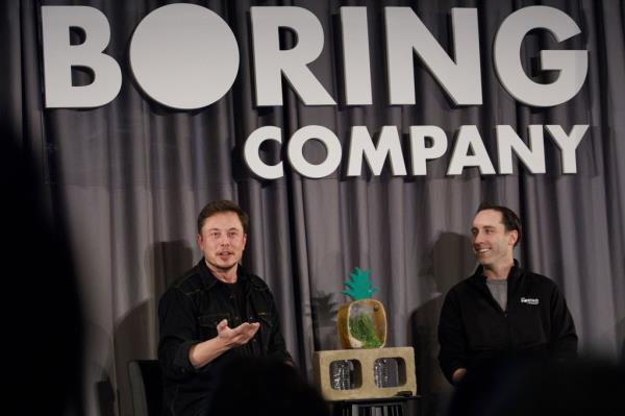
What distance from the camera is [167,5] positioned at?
9.49 meters

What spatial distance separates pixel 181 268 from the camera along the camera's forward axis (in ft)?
30.6

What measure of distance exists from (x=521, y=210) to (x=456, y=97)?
70cm

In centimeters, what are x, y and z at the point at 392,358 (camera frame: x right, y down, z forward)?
(38, 72, 925)

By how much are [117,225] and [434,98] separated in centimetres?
192

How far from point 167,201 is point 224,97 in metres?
0.63

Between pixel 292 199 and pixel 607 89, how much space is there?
1.99 metres

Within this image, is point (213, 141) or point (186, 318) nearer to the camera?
point (186, 318)

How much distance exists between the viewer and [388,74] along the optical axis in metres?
9.92

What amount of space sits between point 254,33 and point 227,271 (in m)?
1.75

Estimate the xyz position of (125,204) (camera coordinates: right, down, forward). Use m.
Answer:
(-0.91, -0.02, 9.31)

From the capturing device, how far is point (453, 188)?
1004 centimetres

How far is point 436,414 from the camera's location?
9.77m

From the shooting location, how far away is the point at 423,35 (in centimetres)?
999

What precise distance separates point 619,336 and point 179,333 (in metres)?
3.26

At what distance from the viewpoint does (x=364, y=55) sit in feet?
32.2

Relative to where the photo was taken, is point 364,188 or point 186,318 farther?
point 364,188

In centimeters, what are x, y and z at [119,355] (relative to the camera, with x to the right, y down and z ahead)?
(-92, 70, 911)

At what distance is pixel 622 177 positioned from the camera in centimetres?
1035

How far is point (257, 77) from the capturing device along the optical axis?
9547 mm

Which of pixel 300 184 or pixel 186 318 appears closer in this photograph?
pixel 186 318
